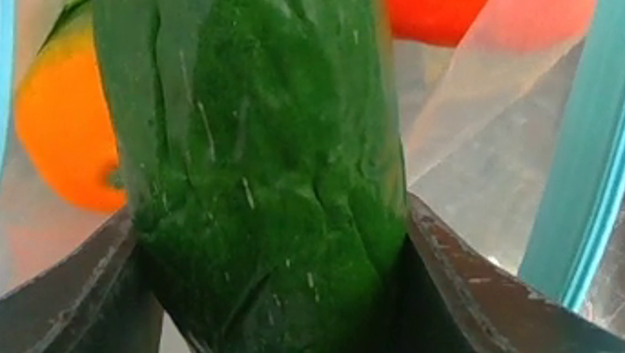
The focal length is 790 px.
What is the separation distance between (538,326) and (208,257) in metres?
0.048

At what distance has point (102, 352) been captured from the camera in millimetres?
94

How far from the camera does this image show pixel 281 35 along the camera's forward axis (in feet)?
0.314

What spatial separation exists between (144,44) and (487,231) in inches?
9.47

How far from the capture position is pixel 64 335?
8.3 cm

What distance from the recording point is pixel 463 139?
1.048ft

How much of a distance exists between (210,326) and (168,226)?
0.73 inches

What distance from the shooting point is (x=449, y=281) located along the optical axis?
0.332 ft

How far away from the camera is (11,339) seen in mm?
82

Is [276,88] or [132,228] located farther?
[132,228]

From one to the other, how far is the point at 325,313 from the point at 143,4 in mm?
53

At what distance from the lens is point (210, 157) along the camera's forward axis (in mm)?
105

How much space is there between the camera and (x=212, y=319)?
0.121m

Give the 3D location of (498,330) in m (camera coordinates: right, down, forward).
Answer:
(0.020, 0.016, 0.085)

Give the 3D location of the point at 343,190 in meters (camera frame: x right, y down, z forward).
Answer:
(0.004, 0.002, 0.110)

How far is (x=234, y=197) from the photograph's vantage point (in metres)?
0.108

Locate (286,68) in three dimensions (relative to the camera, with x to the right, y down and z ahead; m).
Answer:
(-0.003, -0.014, 0.098)

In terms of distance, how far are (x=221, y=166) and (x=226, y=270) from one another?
0.018m
